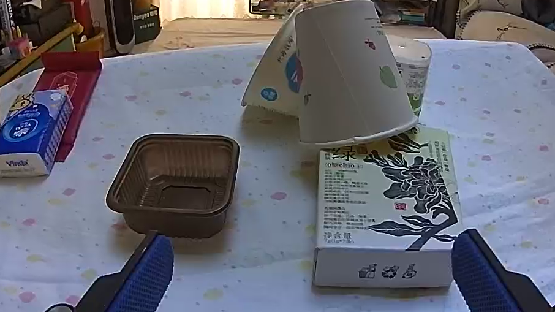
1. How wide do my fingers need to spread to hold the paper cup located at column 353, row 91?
58 mm
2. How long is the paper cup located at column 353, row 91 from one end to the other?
85 mm
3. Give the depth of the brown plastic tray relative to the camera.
233 mm
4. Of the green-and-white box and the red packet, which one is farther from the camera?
The red packet
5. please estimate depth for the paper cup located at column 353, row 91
216 mm
